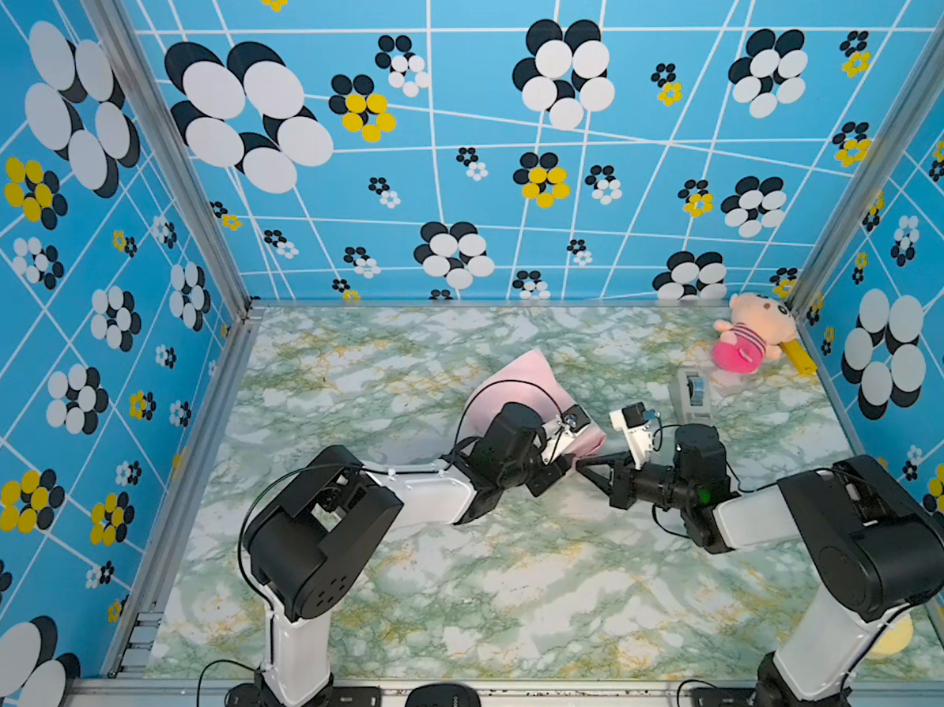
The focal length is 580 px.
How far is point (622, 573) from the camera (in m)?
0.874
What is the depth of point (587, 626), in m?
0.828
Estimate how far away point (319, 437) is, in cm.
103.0
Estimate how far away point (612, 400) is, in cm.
107.8
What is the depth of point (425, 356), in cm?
114.9
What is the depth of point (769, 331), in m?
1.097
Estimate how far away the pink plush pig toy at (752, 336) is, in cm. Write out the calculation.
Opposite edges: (730, 314), (775, 359)
True span: about 11.6 cm
Apparent span = sqrt((775 - 730)^2 + (359 - 314)^2) = 64 px
Depth = focal length * true span / apparent span = 580 * 11.6 / 64 = 105.1 cm
